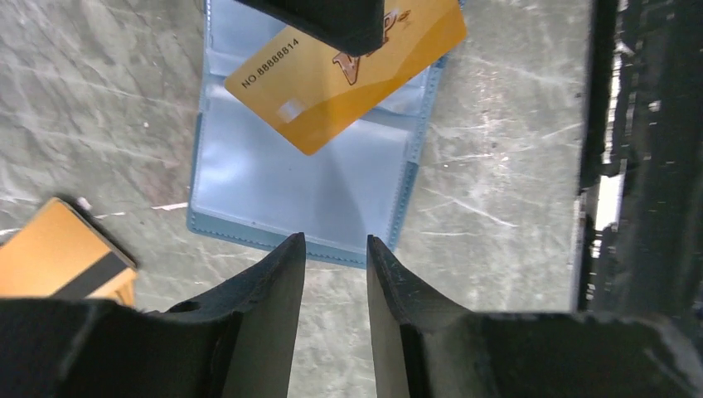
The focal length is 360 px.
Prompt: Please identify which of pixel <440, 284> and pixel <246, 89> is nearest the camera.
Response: pixel <246, 89>

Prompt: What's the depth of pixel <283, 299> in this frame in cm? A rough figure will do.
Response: 10

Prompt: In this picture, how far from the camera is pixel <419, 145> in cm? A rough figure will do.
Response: 17

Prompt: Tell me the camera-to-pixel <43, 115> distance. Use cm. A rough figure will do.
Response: 17

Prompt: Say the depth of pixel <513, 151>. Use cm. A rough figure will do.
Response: 17

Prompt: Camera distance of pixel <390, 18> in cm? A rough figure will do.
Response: 13

